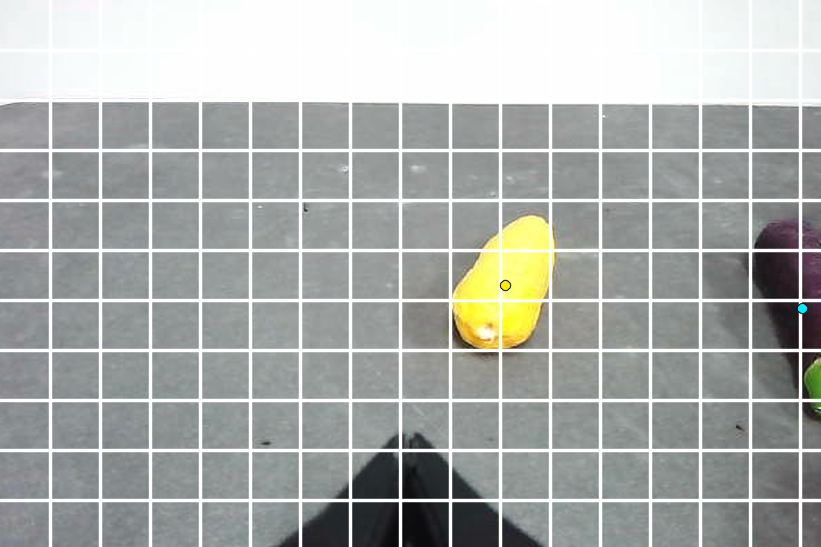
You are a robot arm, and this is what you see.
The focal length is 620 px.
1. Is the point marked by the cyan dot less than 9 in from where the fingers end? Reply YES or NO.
NO
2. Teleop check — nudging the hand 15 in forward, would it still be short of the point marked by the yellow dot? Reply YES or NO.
NO
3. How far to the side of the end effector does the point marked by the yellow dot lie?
2 in right
